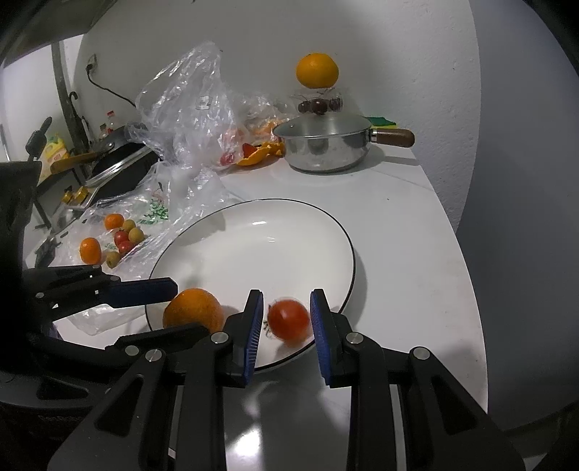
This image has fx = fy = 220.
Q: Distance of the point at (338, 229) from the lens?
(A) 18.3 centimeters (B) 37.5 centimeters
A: A
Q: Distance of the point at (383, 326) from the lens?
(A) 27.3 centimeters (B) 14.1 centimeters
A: B
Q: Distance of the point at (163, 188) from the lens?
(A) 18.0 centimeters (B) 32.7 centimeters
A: B
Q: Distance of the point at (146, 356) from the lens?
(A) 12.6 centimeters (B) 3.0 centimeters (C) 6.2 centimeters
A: C
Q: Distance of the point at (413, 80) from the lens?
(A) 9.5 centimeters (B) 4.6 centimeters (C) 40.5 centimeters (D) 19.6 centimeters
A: C
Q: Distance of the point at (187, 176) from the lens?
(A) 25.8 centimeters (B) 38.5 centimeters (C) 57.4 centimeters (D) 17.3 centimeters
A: A
